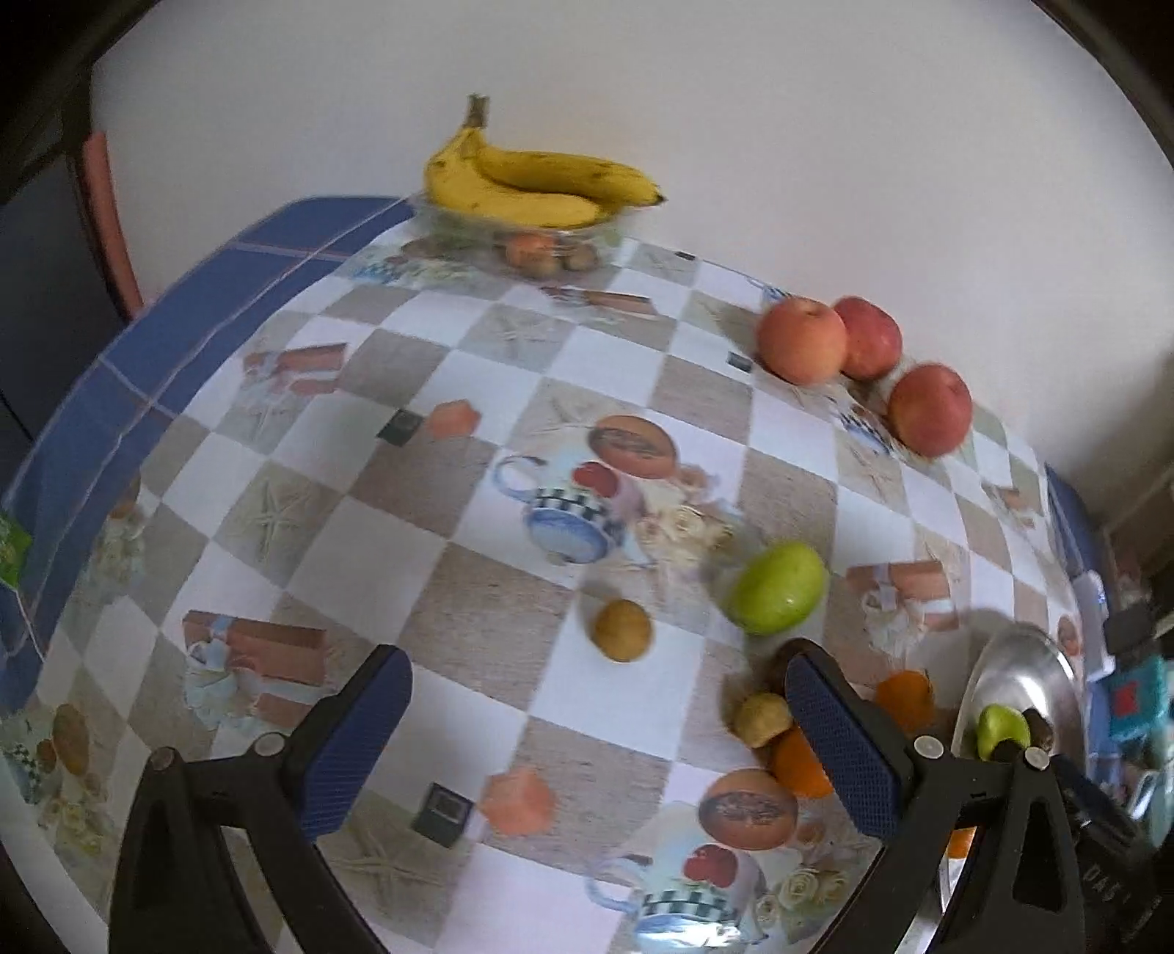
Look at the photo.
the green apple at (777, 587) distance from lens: 18.8 centimeters
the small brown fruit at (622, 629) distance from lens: 18.1 centimeters
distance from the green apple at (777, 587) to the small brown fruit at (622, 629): 7.2 centimeters
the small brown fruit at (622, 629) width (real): 2.7 centimeters
